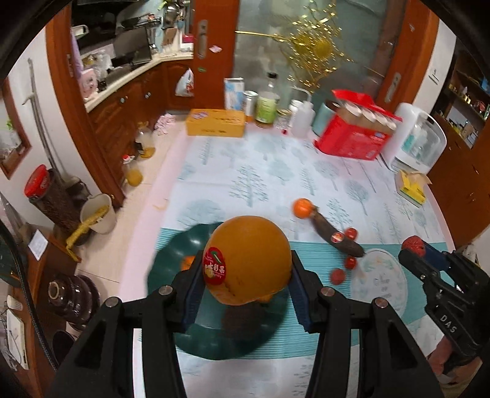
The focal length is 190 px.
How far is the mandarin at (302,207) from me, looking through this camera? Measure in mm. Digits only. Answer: 385
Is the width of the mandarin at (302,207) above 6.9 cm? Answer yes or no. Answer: No
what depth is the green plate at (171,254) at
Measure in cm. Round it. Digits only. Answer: 31
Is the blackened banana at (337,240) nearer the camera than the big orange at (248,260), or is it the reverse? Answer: big orange
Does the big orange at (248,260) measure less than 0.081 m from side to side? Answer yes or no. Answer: Yes
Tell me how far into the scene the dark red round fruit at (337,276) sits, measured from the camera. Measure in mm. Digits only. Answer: 308
